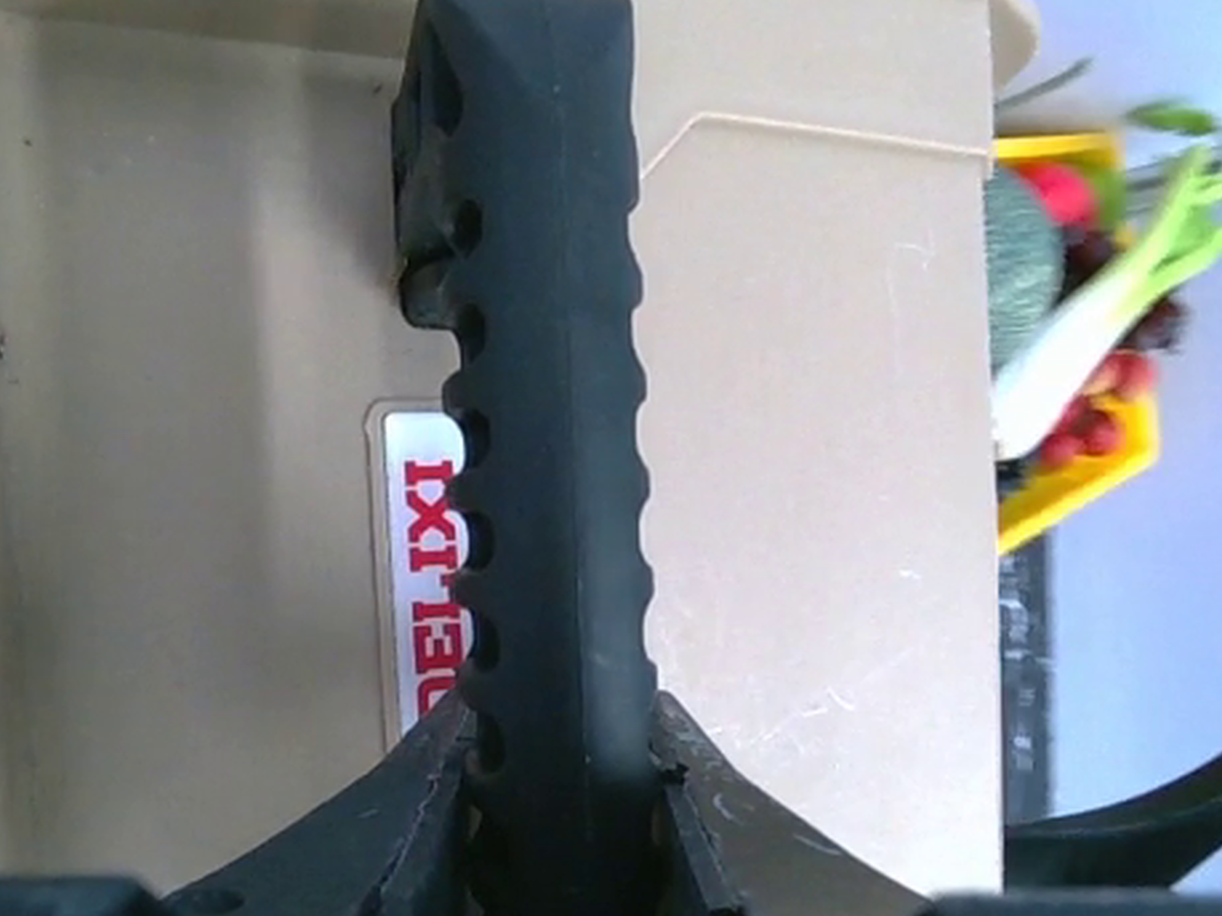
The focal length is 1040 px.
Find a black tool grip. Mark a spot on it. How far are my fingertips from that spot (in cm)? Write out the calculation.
Where the fingertips would meet: pixel (563, 706), depth ≈ 14.9 cm
Black tool grip: pixel (515, 150), depth ≈ 10.2 cm
Forward = object depth - fingertip depth = 10.2 - 14.9 = -4.7 cm
Right of the fingertips ≈ -0.4 cm
Down from the fingertips ≈ -6.1 cm
Total distance = √(forward² + right² + down²) = √((-4.7)² + (-0.4)² + (-6.1)²) = 7.7 cm
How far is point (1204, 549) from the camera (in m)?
0.81
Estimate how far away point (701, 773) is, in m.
0.10
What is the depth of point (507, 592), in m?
0.10
